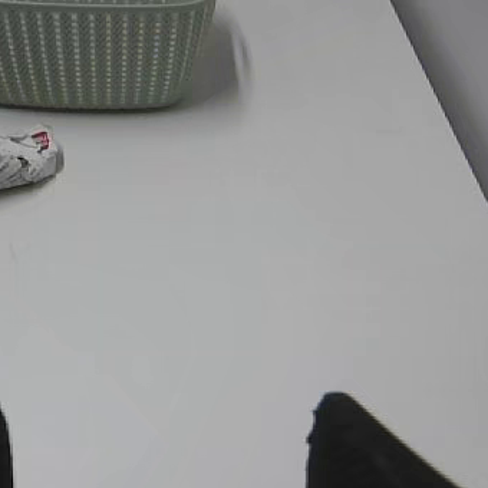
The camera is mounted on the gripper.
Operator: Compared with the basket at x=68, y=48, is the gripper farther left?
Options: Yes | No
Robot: No
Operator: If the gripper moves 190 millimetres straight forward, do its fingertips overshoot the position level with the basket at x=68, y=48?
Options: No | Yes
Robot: No
